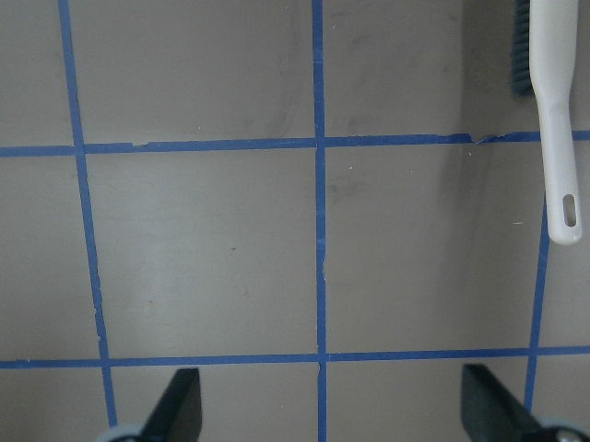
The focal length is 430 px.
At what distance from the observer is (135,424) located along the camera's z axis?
50.1 centimetres

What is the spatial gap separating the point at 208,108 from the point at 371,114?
162 millimetres

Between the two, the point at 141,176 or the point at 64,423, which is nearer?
the point at 141,176

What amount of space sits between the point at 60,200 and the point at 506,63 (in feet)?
1.552

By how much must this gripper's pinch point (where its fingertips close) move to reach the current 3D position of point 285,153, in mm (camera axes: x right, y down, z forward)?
(-26, -126, 275)

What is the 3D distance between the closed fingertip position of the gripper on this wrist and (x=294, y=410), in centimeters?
37.5

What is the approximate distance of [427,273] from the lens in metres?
0.462

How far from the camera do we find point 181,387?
129mm

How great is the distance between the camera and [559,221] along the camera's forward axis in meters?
0.364

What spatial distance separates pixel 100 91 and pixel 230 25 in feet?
0.477

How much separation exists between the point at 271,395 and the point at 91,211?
28.6 cm

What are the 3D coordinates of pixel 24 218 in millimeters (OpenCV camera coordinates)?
(-292, 1, 449)

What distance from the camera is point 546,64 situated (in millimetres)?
367

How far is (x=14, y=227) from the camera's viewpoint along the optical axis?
17.75 inches

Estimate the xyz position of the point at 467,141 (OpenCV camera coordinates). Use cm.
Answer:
(17.0, -7.8, 43.3)

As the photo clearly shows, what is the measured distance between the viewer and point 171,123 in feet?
1.406

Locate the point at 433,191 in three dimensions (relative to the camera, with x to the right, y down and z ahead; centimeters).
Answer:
(13.9, -2.7, 44.3)

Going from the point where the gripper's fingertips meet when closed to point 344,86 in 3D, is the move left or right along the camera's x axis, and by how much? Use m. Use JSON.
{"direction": "right", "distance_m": 0.033}

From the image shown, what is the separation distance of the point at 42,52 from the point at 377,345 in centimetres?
46.1

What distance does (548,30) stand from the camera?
36.2cm

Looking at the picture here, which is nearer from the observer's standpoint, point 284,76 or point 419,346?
point 284,76

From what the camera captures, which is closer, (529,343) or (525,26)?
(525,26)

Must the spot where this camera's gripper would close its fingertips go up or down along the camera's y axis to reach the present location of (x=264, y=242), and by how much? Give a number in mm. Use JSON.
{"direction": "up", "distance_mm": 34}

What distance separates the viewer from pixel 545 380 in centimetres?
48.8

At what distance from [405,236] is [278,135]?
0.170 m
